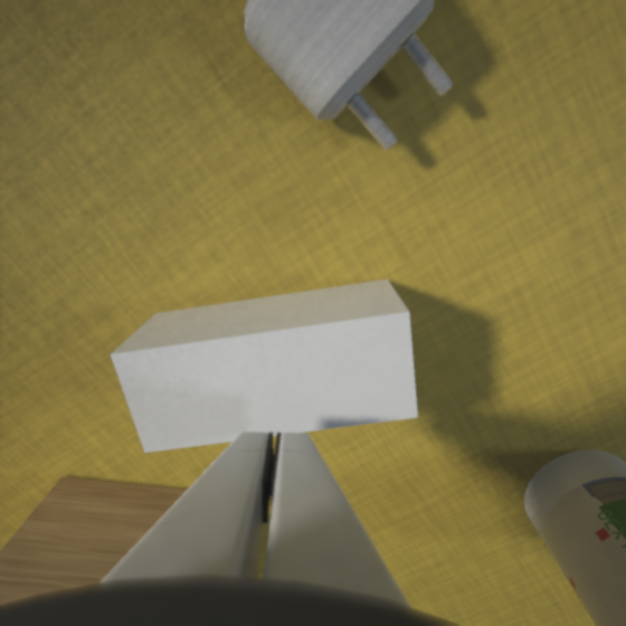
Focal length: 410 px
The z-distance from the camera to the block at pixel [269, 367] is 4.3 in.
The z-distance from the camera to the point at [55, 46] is 4.5 in.
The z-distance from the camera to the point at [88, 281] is 5.4 in.
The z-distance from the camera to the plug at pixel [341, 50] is 3.7 in.
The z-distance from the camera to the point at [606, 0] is 4.3 in.
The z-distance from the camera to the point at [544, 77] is 4.6 in.
